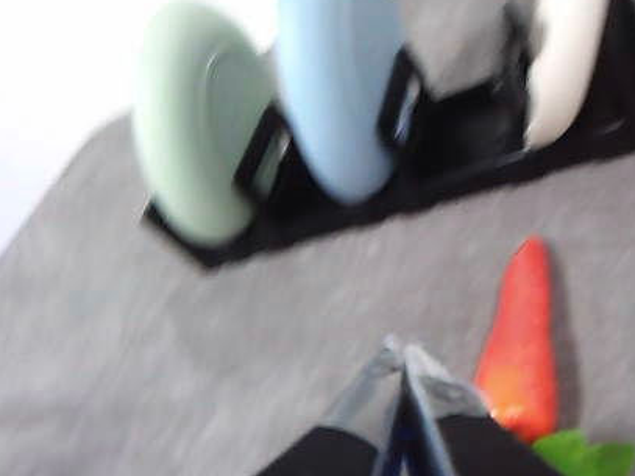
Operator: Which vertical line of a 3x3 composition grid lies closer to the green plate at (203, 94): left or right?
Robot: left
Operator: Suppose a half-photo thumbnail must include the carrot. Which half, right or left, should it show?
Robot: right
